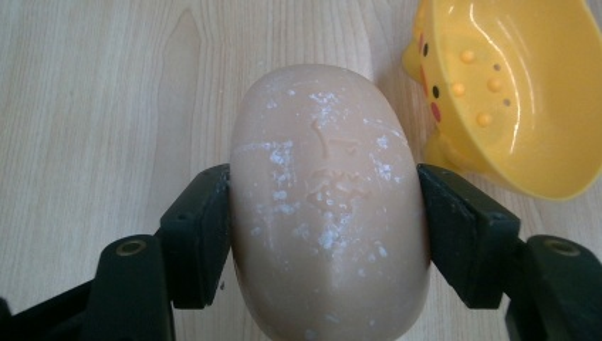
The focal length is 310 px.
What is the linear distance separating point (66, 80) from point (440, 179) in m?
0.212

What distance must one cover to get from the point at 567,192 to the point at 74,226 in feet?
0.771

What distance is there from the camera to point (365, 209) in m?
0.074

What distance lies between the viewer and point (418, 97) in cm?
18.7

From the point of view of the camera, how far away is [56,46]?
0.187 meters

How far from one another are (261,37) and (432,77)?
0.107 m

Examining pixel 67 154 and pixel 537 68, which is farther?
pixel 67 154

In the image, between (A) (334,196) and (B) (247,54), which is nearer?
(A) (334,196)

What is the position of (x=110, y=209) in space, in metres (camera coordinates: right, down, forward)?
(-0.105, 0.022, 0.169)

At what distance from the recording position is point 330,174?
7.4cm

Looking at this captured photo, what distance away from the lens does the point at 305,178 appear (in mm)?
74

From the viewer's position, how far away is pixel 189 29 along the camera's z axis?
191mm

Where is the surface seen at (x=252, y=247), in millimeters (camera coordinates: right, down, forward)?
(-12, 19, 76)

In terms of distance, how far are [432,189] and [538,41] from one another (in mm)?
128

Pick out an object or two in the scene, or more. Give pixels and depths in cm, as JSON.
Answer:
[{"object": "yellow soap dish", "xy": [514, 85], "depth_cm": 15.8}]

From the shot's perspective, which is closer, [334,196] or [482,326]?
[334,196]

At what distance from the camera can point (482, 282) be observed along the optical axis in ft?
0.227

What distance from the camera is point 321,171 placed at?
0.074m
